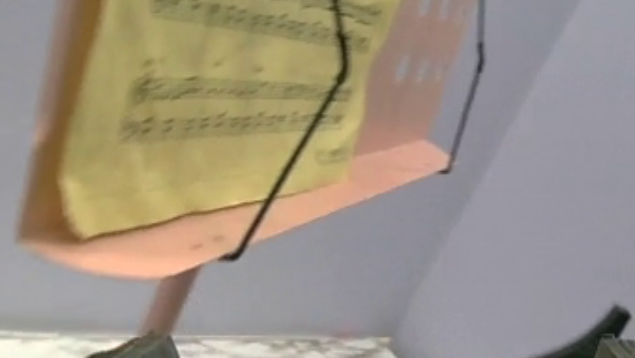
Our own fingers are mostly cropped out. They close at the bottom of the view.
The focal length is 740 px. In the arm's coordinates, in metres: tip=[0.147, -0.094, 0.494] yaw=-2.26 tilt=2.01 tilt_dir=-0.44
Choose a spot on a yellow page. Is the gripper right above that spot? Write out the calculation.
Yellow page: pixel (210, 70)
Where the gripper would land: below the image
Gap right in the image ≈ -0.080 m
Gap up in the image ≈ 0.141 m
Image right, in the arm's axes = (cos(yaw), sin(yaw)) = (cos(-2.26), sin(-2.26)) = (-0.636, -0.772)
Image up, in the arm's axes = (-sin(yaw), cos(yaw)) = (0.772, -0.636)
Move = gap right * image right + gap up * image up = -0.080 * (-0.636, -0.772) + 0.141 * (0.772, -0.636) = (0.160, -0.028) m
Goal = tip + move = (0.147, -0.094) + (0.160, -0.028) = (0.307, -0.122) m
Length of the move = sqrt(0.160^2 + (-0.028)^2) = 0.162 m
Lined up (within 0.02 m)? 0.162 >= 0.02, so no
